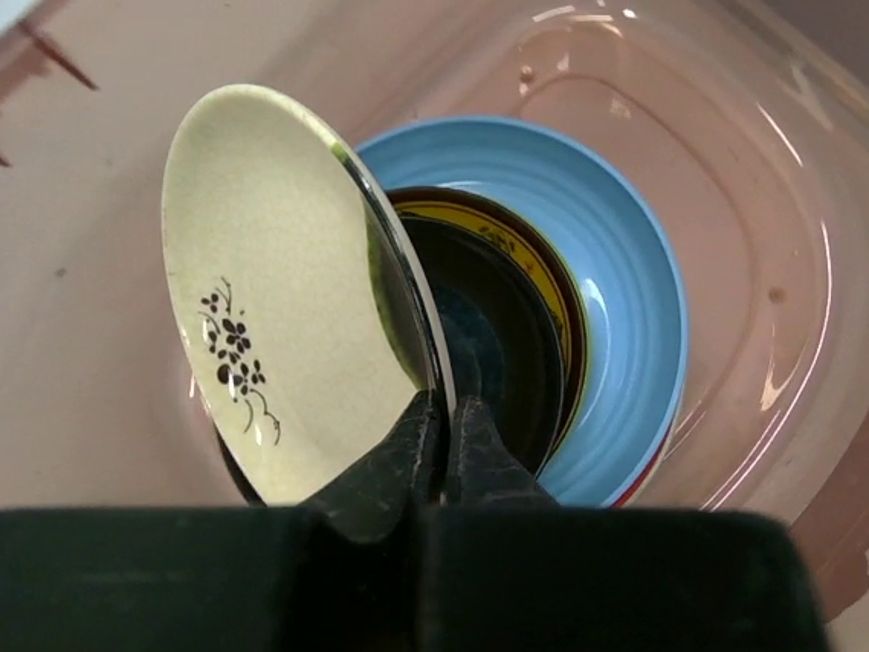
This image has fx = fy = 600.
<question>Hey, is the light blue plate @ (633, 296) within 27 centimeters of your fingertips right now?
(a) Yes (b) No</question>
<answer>(a)</answer>
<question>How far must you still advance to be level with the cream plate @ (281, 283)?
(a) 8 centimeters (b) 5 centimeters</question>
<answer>(b)</answer>
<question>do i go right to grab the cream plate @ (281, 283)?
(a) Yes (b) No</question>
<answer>(b)</answer>
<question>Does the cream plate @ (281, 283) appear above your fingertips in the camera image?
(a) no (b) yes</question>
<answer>(b)</answer>
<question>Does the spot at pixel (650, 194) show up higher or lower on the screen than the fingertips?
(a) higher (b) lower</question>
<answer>(a)</answer>
